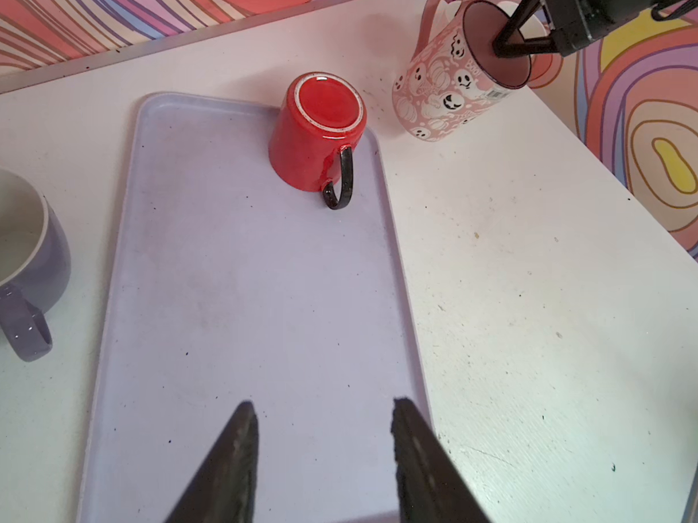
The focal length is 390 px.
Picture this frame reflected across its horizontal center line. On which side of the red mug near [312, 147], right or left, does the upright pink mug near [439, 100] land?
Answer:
right
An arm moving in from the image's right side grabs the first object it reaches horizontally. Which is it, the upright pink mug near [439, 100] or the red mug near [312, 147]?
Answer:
the upright pink mug
